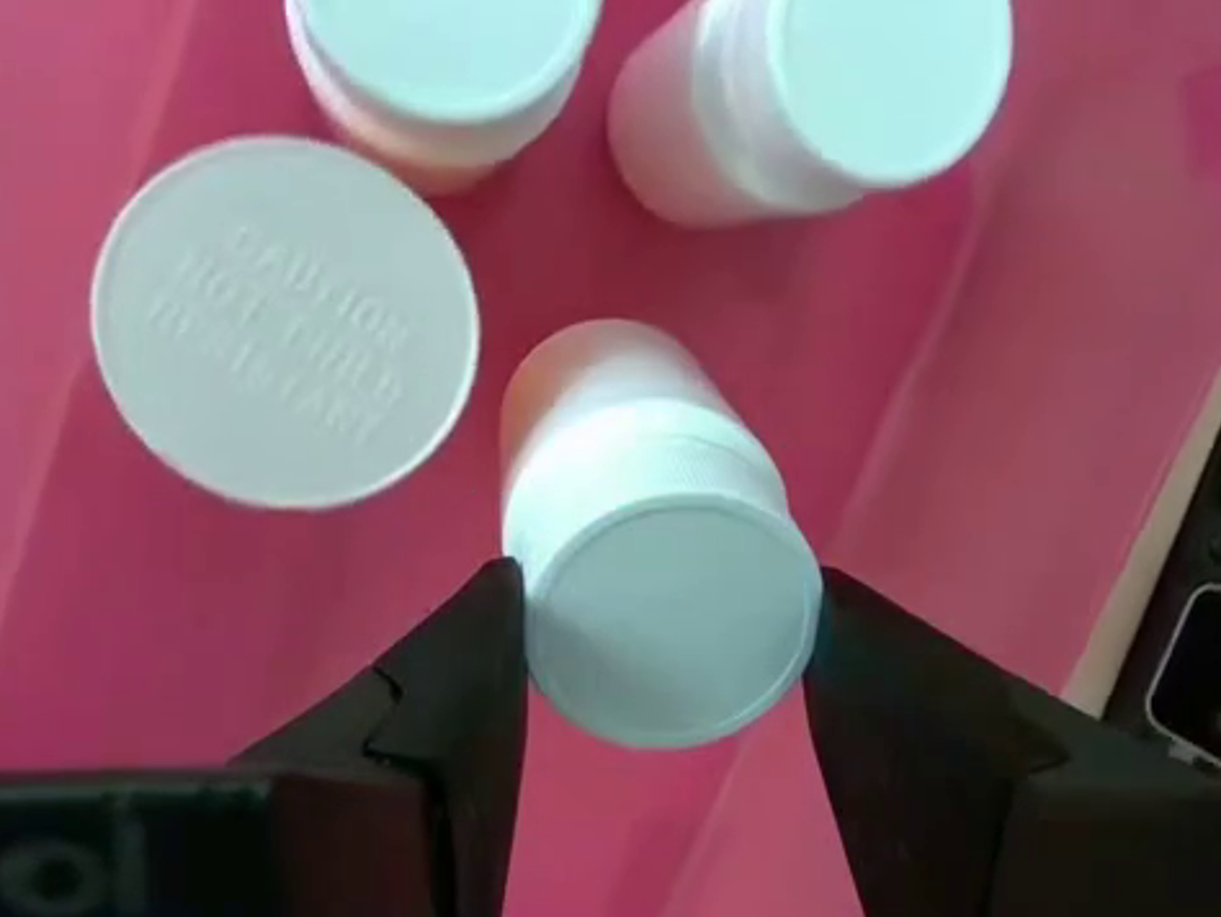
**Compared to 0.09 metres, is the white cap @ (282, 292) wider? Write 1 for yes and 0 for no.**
0

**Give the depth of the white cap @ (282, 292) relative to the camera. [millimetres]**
Roughly 103 millimetres.

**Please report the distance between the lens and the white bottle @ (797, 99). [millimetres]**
Roughly 110 millimetres.

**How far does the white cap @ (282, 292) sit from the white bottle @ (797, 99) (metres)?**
Roughly 0.071 metres.

